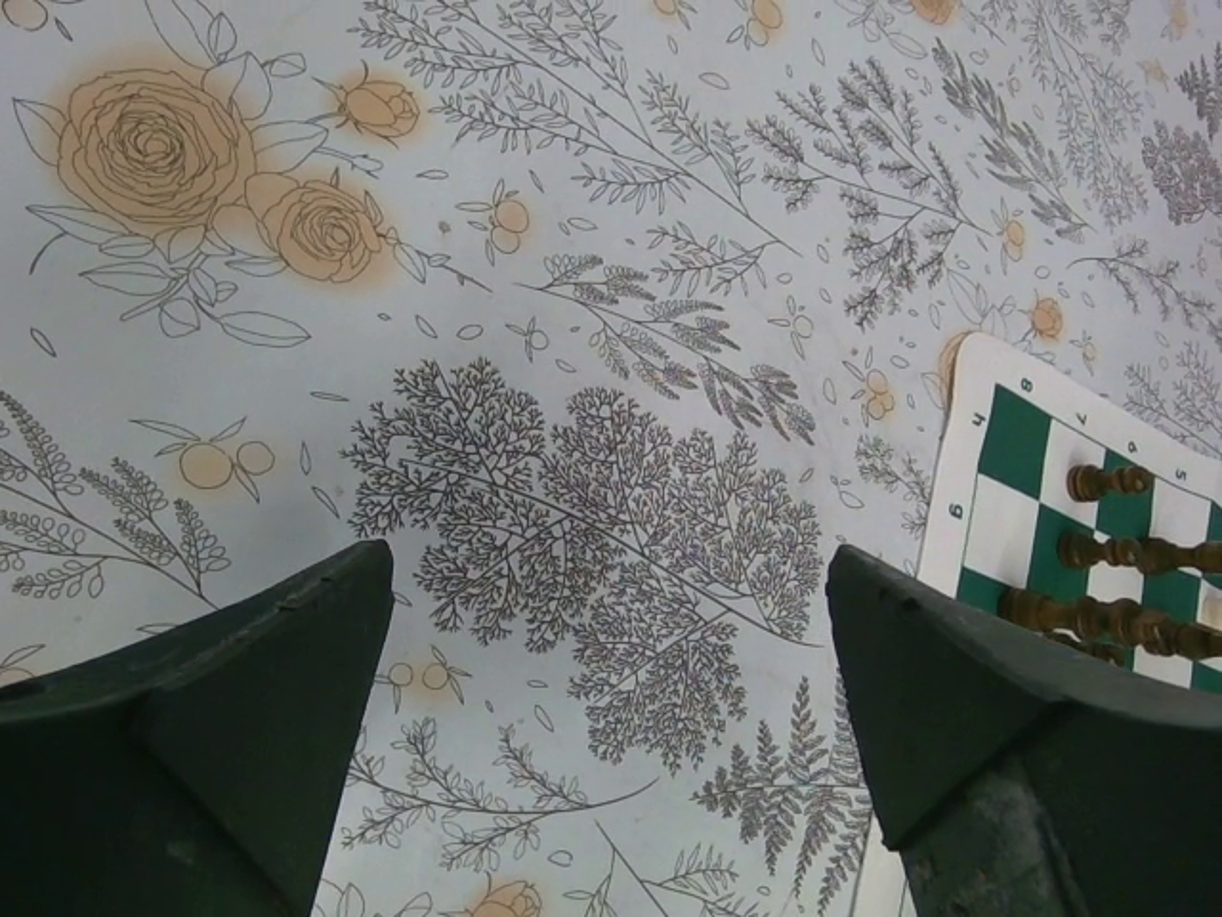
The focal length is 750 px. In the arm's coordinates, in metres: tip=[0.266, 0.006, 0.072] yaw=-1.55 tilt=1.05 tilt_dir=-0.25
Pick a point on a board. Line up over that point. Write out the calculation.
Board: at (1024, 421)
Spot straight below the gripper: (509, 561)
Error right in the image ≈ 0.211 m
Error up in the image ≈ 0.058 m
Image right, in the arm's axes = (cos(yaw), sin(yaw)) = (cos(-1.55), sin(-1.55)) = (0.021, -1.000)
Image up, in the arm's axes = (-sin(yaw), cos(yaw)) = (1.000, 0.021)
Move = error right * image right + error up * image up = 0.211 * (0.021, -1.000) + 0.058 * (1.000, 0.021) = (0.062, -0.210) m
New position = tip + move = (0.266, 0.006) + (0.062, -0.210) = (0.328, -0.204) m
Length of the move = sqrt(0.062^2 + (-0.210)^2) = 0.219 m
Already lined up (within 0.02 m)? 0.219 >= 0.02, so no
